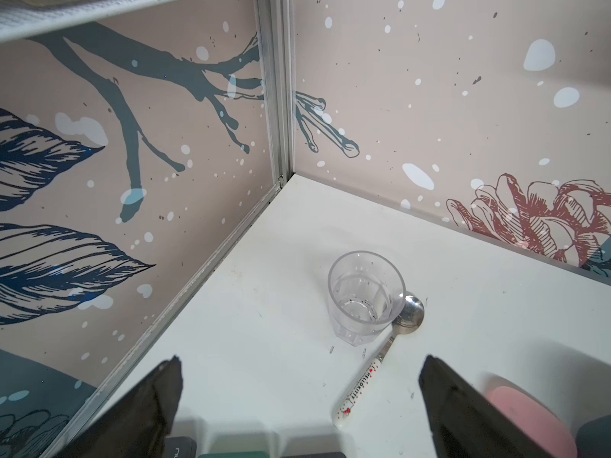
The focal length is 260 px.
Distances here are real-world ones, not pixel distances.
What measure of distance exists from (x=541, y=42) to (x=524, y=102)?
65 millimetres

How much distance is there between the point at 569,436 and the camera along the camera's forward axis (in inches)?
10.28

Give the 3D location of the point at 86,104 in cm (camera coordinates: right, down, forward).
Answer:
(-20.1, -10.7, 23.0)

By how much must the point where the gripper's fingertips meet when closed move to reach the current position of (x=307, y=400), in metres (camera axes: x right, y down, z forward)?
(0.004, 0.131, 0.196)

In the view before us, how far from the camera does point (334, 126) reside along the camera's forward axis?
18.97 inches

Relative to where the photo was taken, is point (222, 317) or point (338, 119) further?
point (338, 119)

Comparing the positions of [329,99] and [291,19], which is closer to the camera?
[291,19]

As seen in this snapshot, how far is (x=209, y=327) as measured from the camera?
34.2 cm

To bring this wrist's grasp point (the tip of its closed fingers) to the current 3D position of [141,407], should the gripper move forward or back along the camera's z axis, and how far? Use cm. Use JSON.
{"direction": "back", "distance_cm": 2.5}

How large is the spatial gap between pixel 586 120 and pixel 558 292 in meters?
0.22

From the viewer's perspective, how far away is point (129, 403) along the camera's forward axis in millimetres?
69

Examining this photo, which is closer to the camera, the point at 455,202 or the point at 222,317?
the point at 222,317

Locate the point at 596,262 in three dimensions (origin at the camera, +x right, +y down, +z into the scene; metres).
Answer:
(0.461, 0.049, 0.417)

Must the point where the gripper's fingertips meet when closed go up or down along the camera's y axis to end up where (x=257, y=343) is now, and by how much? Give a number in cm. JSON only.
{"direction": "down", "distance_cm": 8.8}

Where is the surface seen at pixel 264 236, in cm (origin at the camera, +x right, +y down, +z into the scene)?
(-7.0, 1.1, 43.8)

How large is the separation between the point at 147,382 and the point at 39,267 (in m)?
0.26

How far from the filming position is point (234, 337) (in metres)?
0.34

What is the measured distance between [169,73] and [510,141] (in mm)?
466

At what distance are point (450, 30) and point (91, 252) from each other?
1.639 ft

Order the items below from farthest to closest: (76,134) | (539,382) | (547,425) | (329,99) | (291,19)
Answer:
(329,99) → (291,19) → (539,382) → (547,425) → (76,134)

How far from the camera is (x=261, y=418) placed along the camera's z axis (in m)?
0.28

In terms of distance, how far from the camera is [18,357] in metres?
0.25

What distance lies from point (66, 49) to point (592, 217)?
2.166ft

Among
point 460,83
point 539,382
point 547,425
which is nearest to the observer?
point 547,425

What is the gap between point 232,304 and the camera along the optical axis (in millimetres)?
361

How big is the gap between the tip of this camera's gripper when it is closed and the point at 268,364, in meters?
0.25

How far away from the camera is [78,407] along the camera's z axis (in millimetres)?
321
